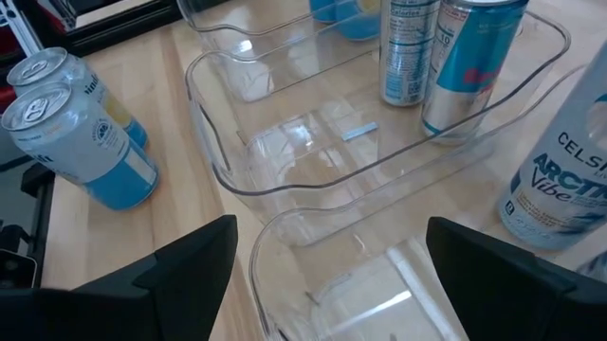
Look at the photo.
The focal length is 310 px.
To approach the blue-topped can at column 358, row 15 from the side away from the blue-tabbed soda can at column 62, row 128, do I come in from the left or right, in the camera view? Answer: right
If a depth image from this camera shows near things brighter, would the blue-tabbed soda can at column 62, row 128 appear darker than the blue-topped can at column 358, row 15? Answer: no
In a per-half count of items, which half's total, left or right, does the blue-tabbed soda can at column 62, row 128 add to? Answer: left
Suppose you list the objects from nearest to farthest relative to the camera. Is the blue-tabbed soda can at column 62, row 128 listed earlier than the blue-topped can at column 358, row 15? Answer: yes
